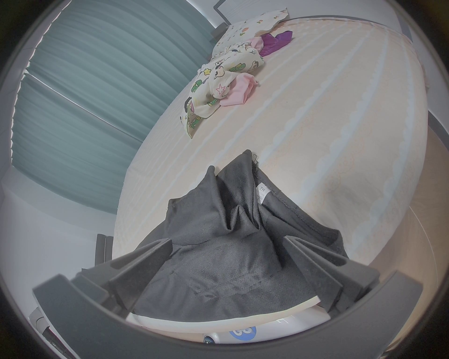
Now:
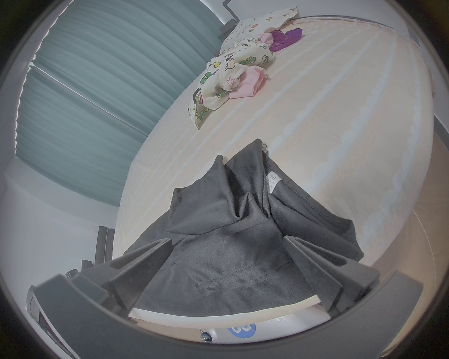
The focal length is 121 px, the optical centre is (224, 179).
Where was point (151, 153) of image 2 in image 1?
[146, 161]
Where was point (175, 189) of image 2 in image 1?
[170, 200]
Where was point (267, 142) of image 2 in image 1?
[257, 152]
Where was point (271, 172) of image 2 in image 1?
[260, 184]
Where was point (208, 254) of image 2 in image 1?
[203, 263]
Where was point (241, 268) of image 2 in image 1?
[236, 276]
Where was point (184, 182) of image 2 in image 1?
[179, 192]
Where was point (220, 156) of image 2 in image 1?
[212, 167]
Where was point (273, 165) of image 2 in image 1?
[263, 176]
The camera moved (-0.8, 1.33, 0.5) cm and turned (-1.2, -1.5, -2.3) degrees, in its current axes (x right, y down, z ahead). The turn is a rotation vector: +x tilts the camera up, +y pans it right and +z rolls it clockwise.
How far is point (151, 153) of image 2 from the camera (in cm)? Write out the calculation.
Same point in image 1: (146, 161)
Lens distortion: too large to triangulate
Depth by eye ~ 62.1 cm
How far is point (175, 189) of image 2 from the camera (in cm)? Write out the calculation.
Same point in image 1: (170, 200)
Lens distortion: small
Without the rotation = (170, 200) rotated by (1.2, 1.5, 2.3) degrees = (173, 195)
Shift in y = 195 - 189 = 6 px, too small to triangulate
Depth by eye ~ 24.2 cm
